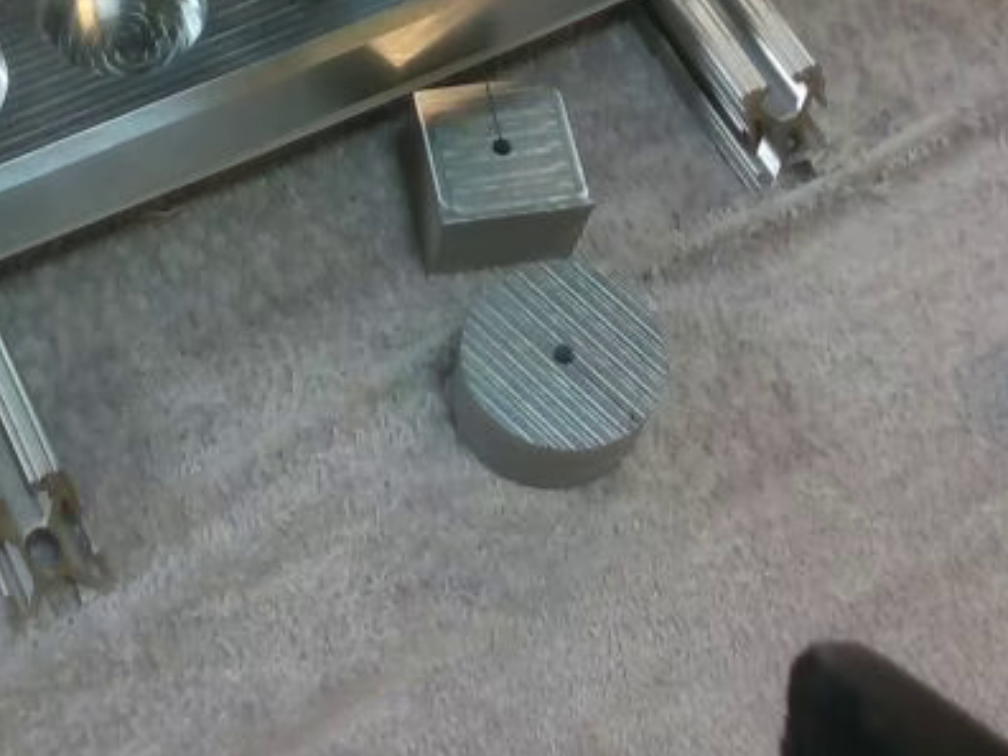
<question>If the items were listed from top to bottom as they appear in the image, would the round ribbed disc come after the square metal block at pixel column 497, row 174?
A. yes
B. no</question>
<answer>A</answer>
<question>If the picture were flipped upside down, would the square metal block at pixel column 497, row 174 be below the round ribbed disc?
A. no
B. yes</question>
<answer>B</answer>
